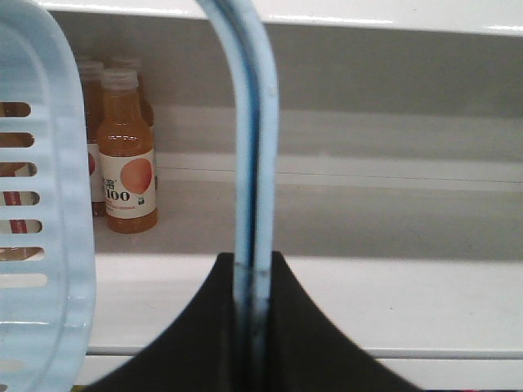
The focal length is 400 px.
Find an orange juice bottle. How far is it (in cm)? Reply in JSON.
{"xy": [127, 156], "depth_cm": 49.2}
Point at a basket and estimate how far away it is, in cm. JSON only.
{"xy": [49, 212], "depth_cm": 24.8}
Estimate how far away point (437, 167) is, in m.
0.66
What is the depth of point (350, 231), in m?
0.55
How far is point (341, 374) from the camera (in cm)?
6.5
